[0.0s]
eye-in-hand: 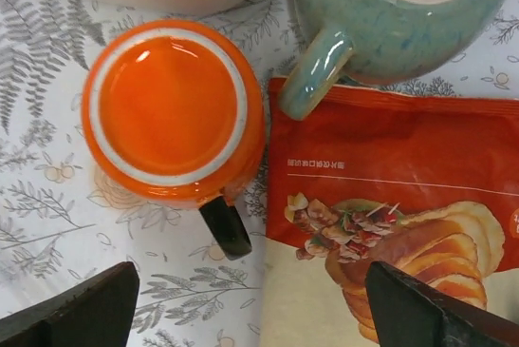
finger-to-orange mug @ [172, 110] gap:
82 mm
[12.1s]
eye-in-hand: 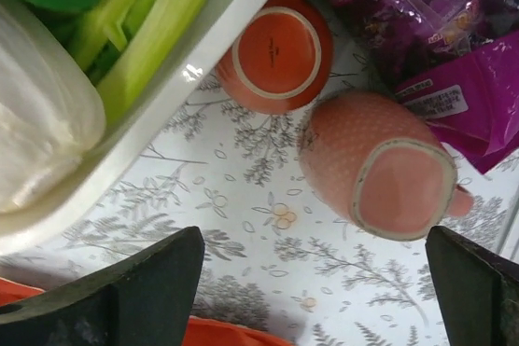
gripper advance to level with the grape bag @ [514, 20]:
64 mm
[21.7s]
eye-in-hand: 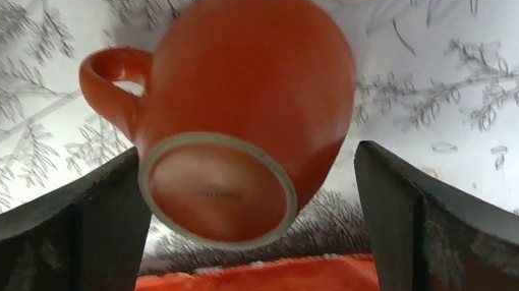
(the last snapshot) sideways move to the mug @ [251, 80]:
left by 1 mm
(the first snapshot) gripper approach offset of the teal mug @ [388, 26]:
105 mm
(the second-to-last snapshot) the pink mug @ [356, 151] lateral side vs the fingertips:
right
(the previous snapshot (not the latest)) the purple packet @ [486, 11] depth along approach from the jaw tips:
68 mm
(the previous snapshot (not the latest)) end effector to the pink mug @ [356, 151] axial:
35 mm
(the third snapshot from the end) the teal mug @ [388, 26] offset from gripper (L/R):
right by 62 mm
